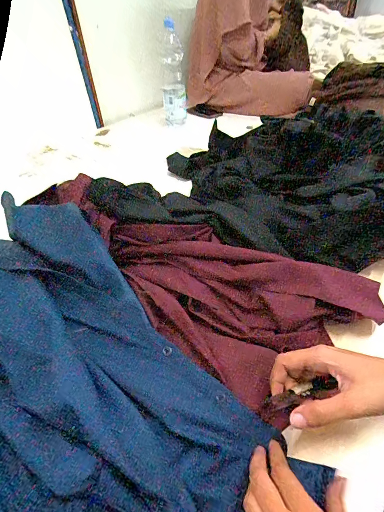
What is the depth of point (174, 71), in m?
1.115
